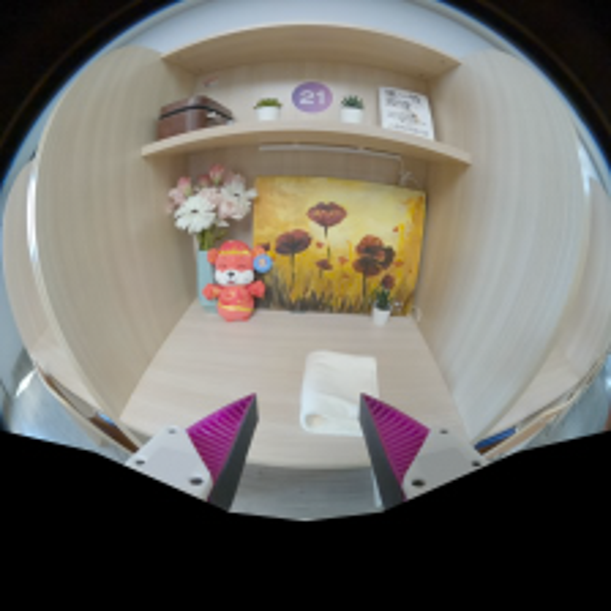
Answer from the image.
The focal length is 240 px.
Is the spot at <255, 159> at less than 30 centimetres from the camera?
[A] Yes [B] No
[B]
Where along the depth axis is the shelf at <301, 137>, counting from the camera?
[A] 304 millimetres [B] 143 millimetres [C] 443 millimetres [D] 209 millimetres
[C]
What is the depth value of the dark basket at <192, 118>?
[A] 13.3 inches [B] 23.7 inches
[A]
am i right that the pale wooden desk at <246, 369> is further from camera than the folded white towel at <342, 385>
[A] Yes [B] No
[A]
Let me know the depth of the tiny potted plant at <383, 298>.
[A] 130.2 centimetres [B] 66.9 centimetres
[B]
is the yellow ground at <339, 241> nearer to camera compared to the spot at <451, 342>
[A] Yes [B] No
[B]
